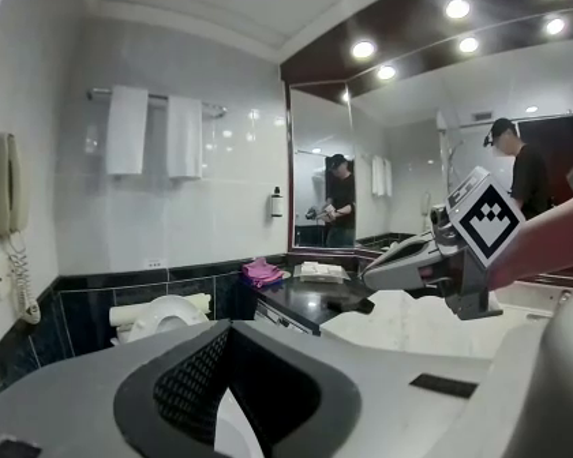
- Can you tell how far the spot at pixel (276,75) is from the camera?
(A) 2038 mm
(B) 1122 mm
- (B)
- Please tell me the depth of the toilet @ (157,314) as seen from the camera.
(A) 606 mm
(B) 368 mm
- (A)
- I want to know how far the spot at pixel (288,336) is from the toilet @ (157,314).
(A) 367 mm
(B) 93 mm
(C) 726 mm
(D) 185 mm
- (C)
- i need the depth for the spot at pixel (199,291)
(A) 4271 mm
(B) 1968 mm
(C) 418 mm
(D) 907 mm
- (D)
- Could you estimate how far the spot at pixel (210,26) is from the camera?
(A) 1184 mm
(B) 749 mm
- (B)
